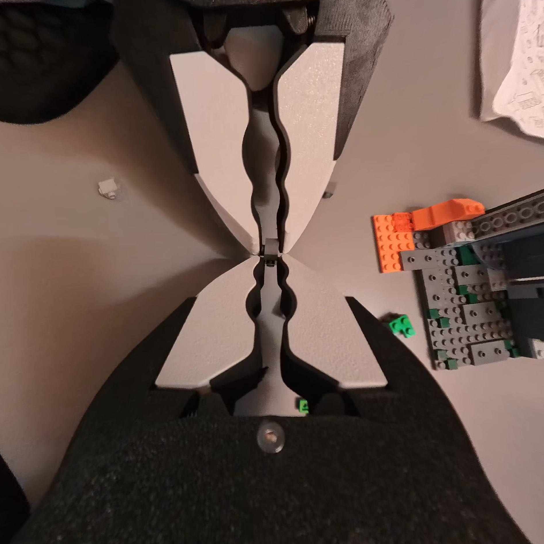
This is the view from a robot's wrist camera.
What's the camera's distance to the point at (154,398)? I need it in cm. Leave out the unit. 6.0
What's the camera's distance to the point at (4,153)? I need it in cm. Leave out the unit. 15.4
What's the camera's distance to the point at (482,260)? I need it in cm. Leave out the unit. 19.6
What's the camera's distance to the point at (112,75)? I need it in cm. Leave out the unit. 17.5
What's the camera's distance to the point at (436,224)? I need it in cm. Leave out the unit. 18.3
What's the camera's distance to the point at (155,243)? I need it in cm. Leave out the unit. 16.3
